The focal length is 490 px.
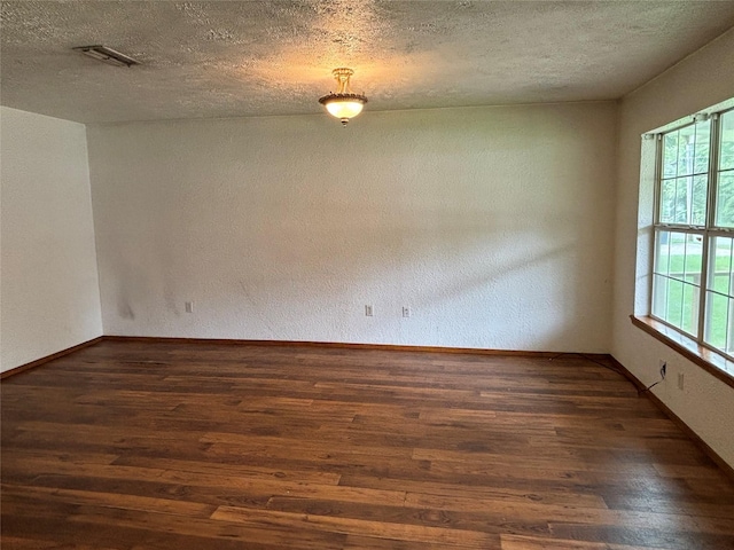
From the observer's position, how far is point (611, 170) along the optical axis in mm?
4430

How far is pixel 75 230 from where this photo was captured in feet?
16.9

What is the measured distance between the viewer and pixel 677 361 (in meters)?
3.17

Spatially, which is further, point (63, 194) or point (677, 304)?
point (63, 194)

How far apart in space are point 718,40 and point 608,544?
2.64m

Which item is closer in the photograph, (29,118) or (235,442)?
(235,442)

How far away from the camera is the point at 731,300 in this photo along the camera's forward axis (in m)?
2.75

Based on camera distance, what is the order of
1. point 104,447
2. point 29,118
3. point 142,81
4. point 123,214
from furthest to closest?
point 123,214 → point 29,118 → point 142,81 → point 104,447

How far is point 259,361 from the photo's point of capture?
4.70m

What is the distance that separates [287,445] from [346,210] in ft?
8.51

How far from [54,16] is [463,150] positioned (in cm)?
337

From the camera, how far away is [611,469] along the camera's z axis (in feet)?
8.72

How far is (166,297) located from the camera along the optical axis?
540 centimetres

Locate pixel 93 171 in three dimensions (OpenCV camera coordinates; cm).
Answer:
(-300, -114, 534)

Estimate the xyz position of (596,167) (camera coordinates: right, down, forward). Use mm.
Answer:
(2105, -982, 4453)

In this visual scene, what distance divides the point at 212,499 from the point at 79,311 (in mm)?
3706

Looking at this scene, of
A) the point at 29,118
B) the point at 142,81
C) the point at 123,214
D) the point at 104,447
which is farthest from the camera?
the point at 123,214

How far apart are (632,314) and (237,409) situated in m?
3.25

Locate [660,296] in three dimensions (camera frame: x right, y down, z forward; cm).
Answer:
(229, 17, 379)

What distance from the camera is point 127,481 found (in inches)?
103

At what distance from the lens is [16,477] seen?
268cm

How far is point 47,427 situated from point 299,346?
2380 mm

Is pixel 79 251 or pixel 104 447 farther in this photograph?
pixel 79 251
